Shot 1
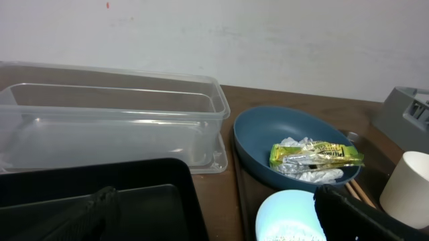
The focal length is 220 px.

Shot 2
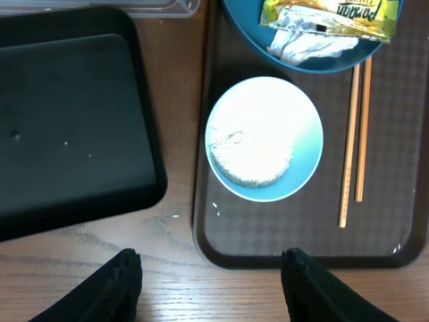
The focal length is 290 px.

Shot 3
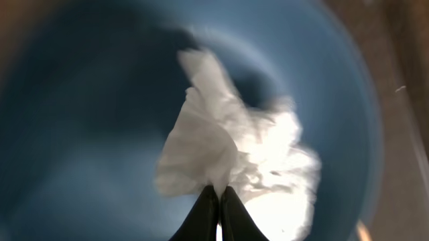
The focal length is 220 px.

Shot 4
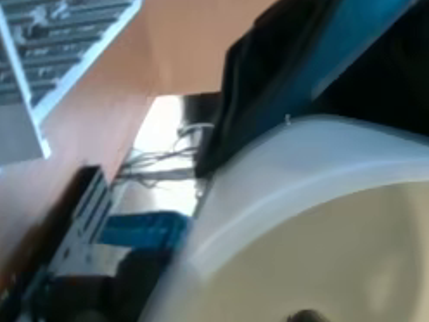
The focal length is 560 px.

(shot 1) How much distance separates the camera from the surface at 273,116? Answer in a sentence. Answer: The surface at 273,116 has a depth from the camera of 43.3 cm.
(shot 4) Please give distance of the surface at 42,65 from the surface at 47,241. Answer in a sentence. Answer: From the surface at 42,65 to the surface at 47,241 it is 17.7 cm.
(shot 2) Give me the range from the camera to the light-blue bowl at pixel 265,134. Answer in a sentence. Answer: The image puts the light-blue bowl at pixel 265,134 at a depth of 31.4 cm.
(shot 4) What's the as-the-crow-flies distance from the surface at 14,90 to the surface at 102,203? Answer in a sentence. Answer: A straight line from the surface at 14,90 to the surface at 102,203 would be 32.4 cm long.
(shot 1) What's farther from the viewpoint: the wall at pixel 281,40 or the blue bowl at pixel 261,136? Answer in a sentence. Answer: Between the wall at pixel 281,40 and the blue bowl at pixel 261,136, the greater distance from the camera belongs to the wall.
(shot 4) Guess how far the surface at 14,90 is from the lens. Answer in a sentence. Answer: Seen from the camera, the surface at 14,90 lies at a depth of 36.1 cm.
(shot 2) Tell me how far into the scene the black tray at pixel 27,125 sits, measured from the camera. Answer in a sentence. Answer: The estimated depth of the black tray at pixel 27,125 from the camera is 27.6 cm.
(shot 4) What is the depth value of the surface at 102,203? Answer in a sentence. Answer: The camera is separated from the surface at 102,203 by 67.0 cm.
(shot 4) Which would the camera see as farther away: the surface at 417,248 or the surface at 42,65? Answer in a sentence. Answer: Between the surface at 42,65 and the surface at 417,248, the one that lies farther from the camera is the surface at 42,65.
